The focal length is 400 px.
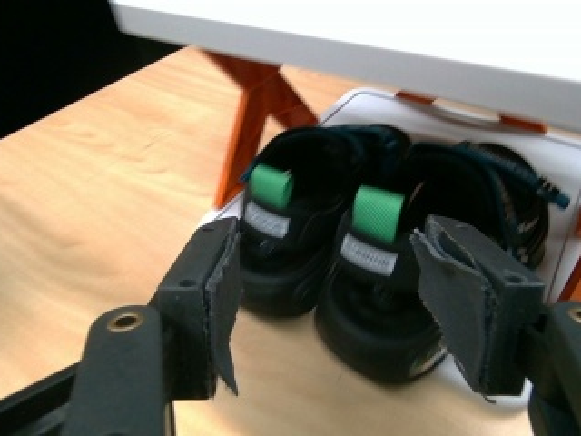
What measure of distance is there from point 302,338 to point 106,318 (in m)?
0.19

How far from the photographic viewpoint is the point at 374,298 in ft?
0.67

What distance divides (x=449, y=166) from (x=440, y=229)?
0.11 metres

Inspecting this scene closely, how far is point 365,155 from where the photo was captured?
0.21 metres

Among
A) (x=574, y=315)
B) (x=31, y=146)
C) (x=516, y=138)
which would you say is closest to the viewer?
(x=574, y=315)

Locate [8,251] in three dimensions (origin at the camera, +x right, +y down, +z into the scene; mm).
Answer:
(-224, 27, 316)

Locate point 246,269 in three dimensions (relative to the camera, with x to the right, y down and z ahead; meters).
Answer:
(-0.025, 0.030, 0.227)

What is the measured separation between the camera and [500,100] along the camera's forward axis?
10.0 centimetres

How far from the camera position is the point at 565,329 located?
60 millimetres

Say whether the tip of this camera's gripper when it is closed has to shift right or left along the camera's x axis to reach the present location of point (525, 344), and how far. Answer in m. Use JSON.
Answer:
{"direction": "right", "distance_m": 0.031}

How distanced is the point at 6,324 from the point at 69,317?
4.3 cm

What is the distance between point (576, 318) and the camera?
62 mm

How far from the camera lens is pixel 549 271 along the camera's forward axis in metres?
0.25

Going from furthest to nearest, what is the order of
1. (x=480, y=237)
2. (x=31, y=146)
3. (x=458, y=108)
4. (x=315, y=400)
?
(x=31, y=146) → (x=458, y=108) → (x=315, y=400) → (x=480, y=237)

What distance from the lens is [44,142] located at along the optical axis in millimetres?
428

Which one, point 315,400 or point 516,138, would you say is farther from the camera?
point 516,138

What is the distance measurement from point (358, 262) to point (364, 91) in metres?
0.29

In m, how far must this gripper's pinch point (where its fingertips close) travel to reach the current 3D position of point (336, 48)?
0.06

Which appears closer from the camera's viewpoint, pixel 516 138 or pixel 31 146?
pixel 516 138

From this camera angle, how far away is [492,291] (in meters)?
0.07

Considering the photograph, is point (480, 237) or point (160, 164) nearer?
point (480, 237)

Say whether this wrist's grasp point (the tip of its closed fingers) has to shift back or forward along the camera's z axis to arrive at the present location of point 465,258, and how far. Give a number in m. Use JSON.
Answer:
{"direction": "back", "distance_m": 0.031}

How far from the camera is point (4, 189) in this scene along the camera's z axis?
37.5 cm

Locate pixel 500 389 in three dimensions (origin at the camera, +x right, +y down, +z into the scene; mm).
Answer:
(41, 33, 75)

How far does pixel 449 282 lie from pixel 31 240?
341 mm

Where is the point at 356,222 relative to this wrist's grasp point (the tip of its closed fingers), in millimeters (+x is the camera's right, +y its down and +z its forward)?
(21, -4, 78)

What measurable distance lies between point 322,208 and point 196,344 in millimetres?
148
